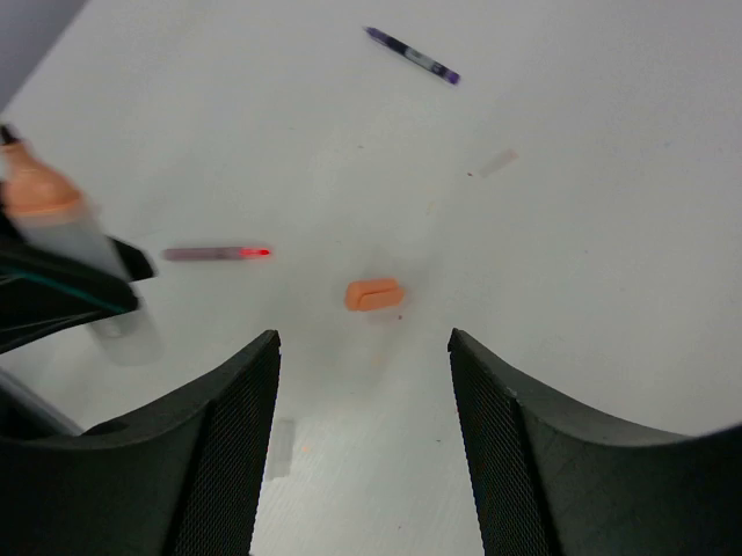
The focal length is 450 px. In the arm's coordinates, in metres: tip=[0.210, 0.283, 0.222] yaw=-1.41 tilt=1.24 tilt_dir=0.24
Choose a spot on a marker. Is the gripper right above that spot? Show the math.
Marker: pixel (395, 45)
Where the gripper would land: (424, 403)
Error right in the image ≈ -0.010 m
Error up in the image ≈ 0.335 m
Image right, in the arm's axes = (cos(yaw), sin(yaw)) = (cos(-1.41), sin(-1.41)) = (0.160, -0.987)
Image up, in the arm's axes = (-sin(yaw), cos(yaw)) = (0.987, 0.160)
Move = error right × image right + error up × image up = -0.010 × (0.160, -0.987) + 0.335 × (0.987, 0.160) = (0.329, 0.063) m
Goal = tip + move = (0.210, 0.283) + (0.329, 0.063) = (0.539, 0.346) m
Length of the move = √(0.329² + 0.063²) = 0.335 m
Lined up (within 0.02 m)? 0.335 ≥ 0.02, so no
